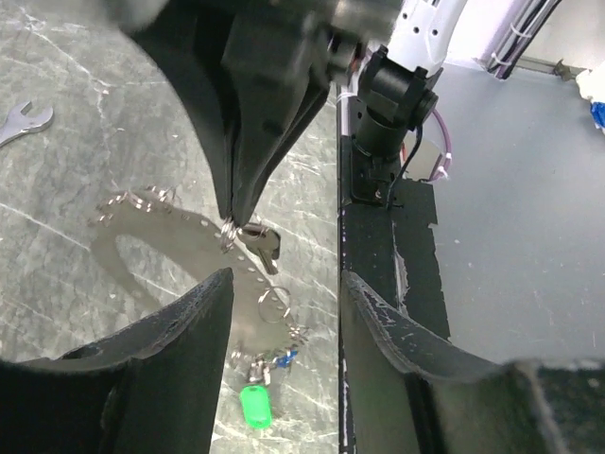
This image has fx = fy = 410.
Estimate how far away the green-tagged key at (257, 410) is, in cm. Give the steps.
True size ≈ 3.8 cm
Edges: (251, 386), (262, 428)
Size in the image = sqrt((262 - 251)^2 + (428 - 386)^2) = 43 px
Distance = focal length * true size / size in the image = 410 * 3.8 / 43 = 36.2 cm
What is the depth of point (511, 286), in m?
0.478
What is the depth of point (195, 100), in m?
0.138
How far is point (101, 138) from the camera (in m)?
0.497
